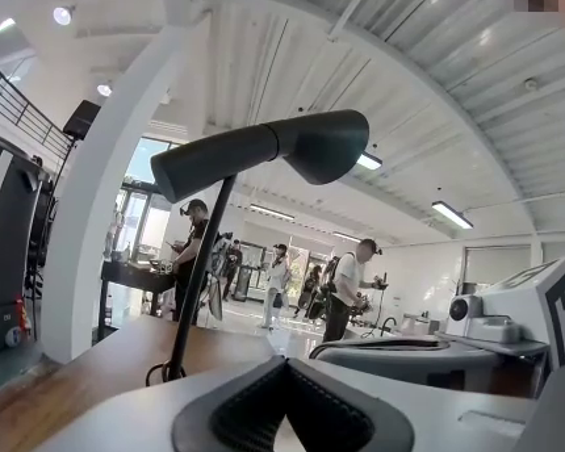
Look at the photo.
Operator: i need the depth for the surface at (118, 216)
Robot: 559.5 centimetres, roughly.
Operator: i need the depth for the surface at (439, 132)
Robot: 183.9 centimetres, roughly.
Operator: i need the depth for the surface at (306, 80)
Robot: 173.6 centimetres, roughly.
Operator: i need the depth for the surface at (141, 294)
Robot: 161.9 centimetres, roughly.
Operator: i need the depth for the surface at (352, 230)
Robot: 479.7 centimetres, roughly.
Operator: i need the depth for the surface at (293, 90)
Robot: 196.2 centimetres, roughly.
